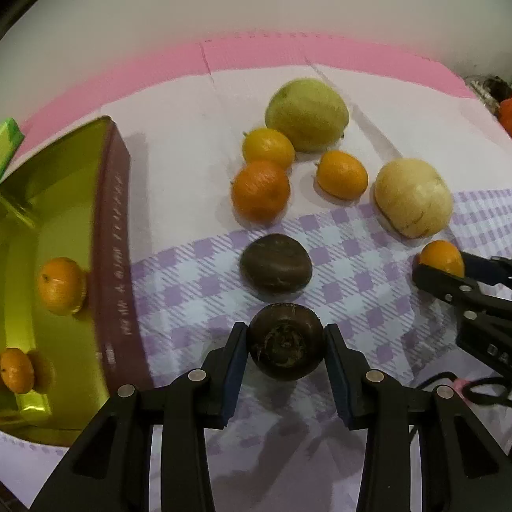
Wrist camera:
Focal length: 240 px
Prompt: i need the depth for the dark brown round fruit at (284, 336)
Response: around 10.6 centimeters

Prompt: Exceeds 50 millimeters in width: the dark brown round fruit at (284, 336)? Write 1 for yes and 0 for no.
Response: 0

